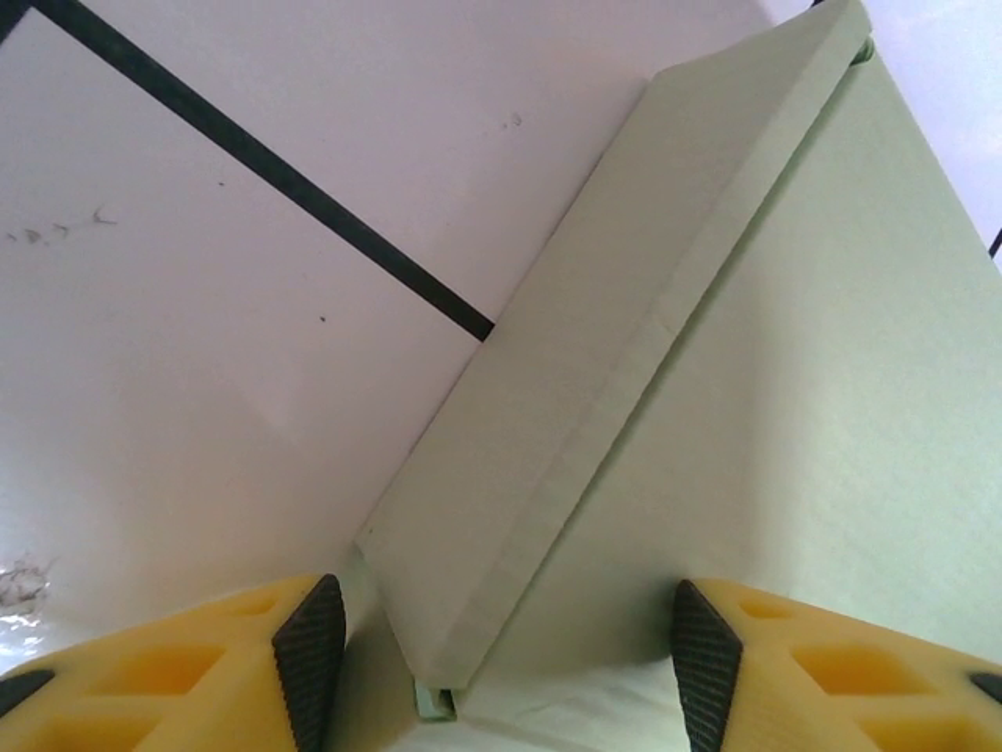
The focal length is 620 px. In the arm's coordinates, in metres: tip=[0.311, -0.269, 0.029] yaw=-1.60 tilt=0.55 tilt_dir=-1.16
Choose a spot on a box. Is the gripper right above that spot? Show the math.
Box: at (736, 392)
Where the gripper would land: (507, 605)
Error right in the image ≈ 0.032 m
Error up in the image ≈ 0.033 m
Image right, in the arm's axes = (cos(yaw), sin(yaw)) = (cos(-1.60), sin(-1.60)) = (-0.029, -1.000)
Image up, in the arm's axes = (-sin(yaw), cos(yaw)) = (1.000, -0.029)
Move = error right × image right + error up × image up = 0.032 × (-0.029, -1.000) + 0.033 × (1.000, -0.029) = (0.032, -0.033) m
Target = tip + move = (0.311, -0.269) + (0.032, -0.033) = (0.343, -0.302) m
Distance to move = √(0.032² + (-0.033)²) = 0.046 m
Lined up (within 0.02 m)? 0.046 ≥ 0.02, so no
